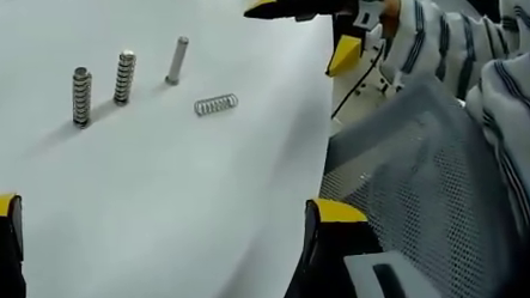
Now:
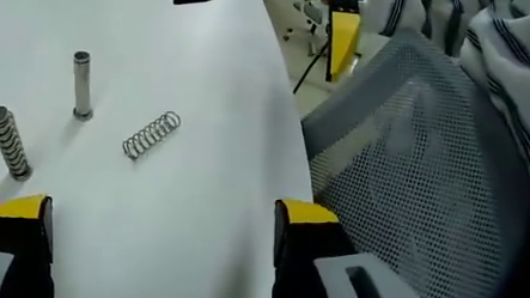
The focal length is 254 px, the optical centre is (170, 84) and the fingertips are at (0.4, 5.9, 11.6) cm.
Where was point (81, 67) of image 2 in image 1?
[181, 49]
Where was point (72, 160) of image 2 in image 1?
[157, 105]
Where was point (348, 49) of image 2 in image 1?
[344, 59]
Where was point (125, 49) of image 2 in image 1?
[210, 50]
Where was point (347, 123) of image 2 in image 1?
[363, 145]
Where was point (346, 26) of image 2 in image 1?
[347, 45]
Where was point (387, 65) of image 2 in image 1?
[403, 101]
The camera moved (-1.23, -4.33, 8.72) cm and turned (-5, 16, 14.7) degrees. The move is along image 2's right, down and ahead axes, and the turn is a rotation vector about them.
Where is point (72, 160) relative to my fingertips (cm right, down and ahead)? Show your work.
Same point in image 1: (157, 105)
Lens distortion: too large to triangulate
Depth by eye ≈ 16.7 cm
Right of the camera ≈ -7.0 cm
Down from the camera ≈ 5.5 cm
Offset = (right, down, depth) - fingertips = (-7.0, 5.5, 16.7) - (0.4, 5.9, 11.6) = (-7.4, -0.4, 5.1) cm
Between the fingers? no
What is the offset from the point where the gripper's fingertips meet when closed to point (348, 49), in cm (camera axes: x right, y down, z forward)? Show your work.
Same point in image 1: (344, 59)
Lens distortion: too large to triangulate
Depth by eye ≈ 12.3 cm
Right of the camera ≈ 10.7 cm
Down from the camera ≈ -2.1 cm
Offset = (right, down, depth) - fingertips = (10.7, -2.1, 12.3) - (0.4, 5.9, 11.6) = (10.3, -8.0, 0.7) cm
Between the fingers? no
